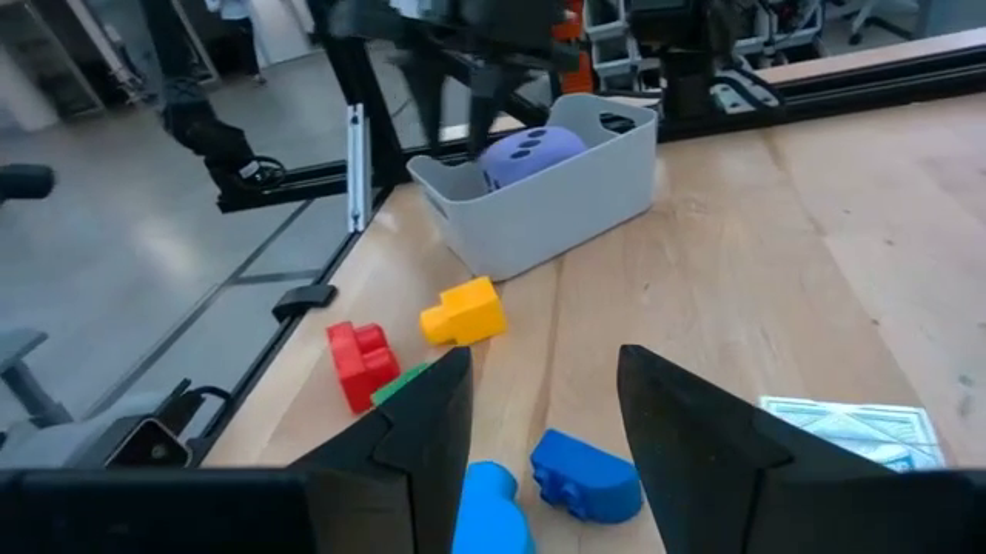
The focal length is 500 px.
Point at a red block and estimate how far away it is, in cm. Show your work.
Pixel: (367, 368)
Opposite edges: (338, 372), (391, 352)
Size in the image = sqrt((391 - 338)**2 + (372 - 352)**2) = 57 px
Actual size ~ 3.6 cm
Distance = focal length * actual size / size in the image = 500 * 3.6 / 57 = 31.6 cm
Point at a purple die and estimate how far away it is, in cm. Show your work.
Pixel: (521, 154)
Opposite edges: (484, 171), (571, 132)
Size in the image = sqrt((571 - 484)**2 + (171 - 132)**2) = 95 px
Actual size ~ 7.9 cm
Distance = focal length * actual size / size in the image = 500 * 7.9 / 95 = 41.6 cm
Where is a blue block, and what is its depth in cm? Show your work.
Pixel: (587, 479)
Opposite edges: (531, 458), (639, 507)
Size in the image = sqrt((639 - 531)**2 + (507 - 458)**2) = 119 px
Actual size ~ 5.4 cm
Distance = focal length * actual size / size in the image = 500 * 5.4 / 119 = 22.7 cm
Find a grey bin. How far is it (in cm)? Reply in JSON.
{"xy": [509, 228], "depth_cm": 37.9}
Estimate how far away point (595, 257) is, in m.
0.41
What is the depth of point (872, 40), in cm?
273.3
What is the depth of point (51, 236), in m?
3.51
